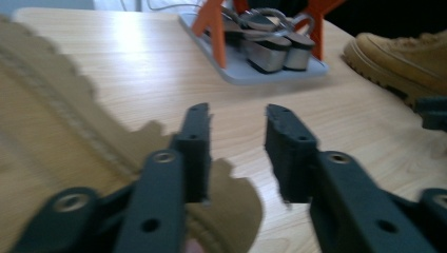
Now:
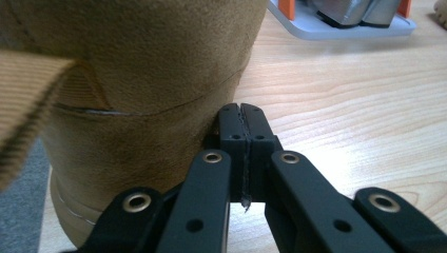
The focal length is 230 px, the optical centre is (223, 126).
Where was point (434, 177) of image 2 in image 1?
hidden
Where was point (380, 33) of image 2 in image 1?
[299, 75]
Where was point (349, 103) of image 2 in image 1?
hidden
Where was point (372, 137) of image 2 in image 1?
hidden
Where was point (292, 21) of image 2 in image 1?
[224, 69]
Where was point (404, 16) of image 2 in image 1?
[319, 59]
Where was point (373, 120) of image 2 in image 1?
hidden
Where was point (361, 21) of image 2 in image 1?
[283, 67]
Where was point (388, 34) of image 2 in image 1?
[307, 76]
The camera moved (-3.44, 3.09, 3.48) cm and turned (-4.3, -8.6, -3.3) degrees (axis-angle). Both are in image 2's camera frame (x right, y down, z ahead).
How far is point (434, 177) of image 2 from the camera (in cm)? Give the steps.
In image 1: hidden, so can't triangulate
Depth ≈ 19.6 cm
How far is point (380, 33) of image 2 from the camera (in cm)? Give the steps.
In image 1: (299, 75)
Lens distortion: small
Corrected for the turn = (299, 75) rotated by (4.3, 8.6, 3.3) degrees = (345, 58)
Disparity in x = 345 - 380 = -35 px
Pixels from centre = 345 - 223 = 122 px
Depth = (focal length · move right - pixels from centre · move ahead) / disparity = (230 · (-3.44) - 122 · 3.48) / (-35) = (-791.2 - 424.56) / (-35) = -1215.76 / (-35) = 34.7 cm
